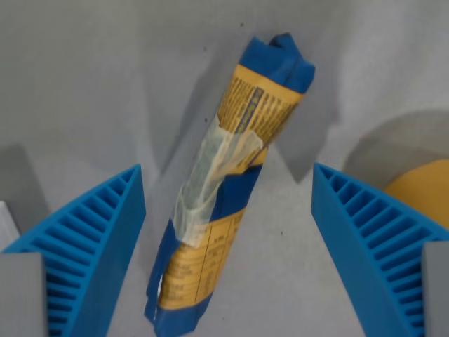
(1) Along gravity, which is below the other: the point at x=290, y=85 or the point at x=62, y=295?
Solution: point at x=290, y=85
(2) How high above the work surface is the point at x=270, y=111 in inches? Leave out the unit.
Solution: 1.4
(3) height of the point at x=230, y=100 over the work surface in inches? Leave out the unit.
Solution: 1.0
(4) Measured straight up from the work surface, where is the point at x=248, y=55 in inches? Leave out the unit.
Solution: 0.8
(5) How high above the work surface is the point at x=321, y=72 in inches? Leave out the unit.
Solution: 0.0
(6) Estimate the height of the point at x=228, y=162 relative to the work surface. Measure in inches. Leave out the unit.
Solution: 1.3
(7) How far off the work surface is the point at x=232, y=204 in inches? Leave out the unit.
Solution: 1.0
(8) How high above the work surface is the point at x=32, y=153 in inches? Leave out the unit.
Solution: 0.0
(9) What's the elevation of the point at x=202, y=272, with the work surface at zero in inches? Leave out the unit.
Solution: 1.2
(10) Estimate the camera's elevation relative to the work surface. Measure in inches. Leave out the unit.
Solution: 7.9
